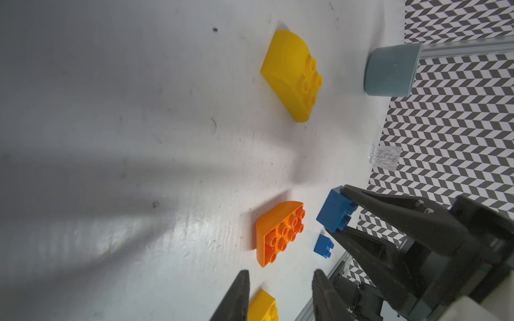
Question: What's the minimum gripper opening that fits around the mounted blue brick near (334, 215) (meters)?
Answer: 0.028 meters

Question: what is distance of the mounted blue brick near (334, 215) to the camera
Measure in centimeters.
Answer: 16.3 centimeters

